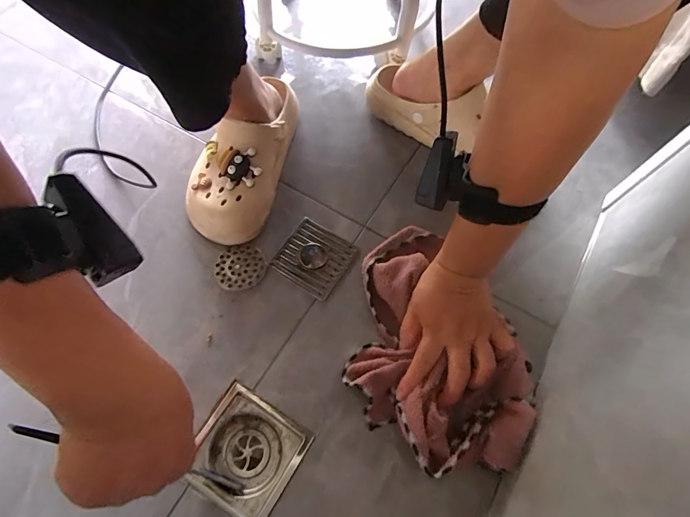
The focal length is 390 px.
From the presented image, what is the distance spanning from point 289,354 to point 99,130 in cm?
42.3

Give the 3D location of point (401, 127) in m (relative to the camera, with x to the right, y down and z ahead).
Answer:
(0.076, -0.181, 0.542)

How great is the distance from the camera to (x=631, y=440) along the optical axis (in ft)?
0.834

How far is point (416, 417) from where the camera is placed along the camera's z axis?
0.359 metres

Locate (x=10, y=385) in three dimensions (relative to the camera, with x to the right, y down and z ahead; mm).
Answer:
(-355, 135, 382)

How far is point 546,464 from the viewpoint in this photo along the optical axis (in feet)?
1.049

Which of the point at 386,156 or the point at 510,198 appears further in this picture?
the point at 386,156

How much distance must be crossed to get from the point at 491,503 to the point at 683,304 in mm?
230

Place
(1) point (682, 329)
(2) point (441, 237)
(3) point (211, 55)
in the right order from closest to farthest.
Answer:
(1) point (682, 329) → (3) point (211, 55) → (2) point (441, 237)

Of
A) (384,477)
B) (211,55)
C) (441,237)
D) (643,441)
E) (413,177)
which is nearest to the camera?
(643,441)

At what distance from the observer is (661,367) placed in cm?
26.7

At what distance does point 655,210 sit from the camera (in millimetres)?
397

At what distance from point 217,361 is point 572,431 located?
1.061ft

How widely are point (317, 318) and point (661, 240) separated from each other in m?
0.322

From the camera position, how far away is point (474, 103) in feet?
1.632

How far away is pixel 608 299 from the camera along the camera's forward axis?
38.2 centimetres

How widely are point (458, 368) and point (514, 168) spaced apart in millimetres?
189

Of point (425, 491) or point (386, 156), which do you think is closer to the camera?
point (425, 491)

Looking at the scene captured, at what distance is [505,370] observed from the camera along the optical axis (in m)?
0.400

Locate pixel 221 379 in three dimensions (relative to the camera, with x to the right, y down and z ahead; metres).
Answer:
(-0.130, 0.126, 0.394)

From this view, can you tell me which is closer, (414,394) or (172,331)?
(414,394)

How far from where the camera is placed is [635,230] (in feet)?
1.345

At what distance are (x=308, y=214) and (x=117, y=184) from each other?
257 mm
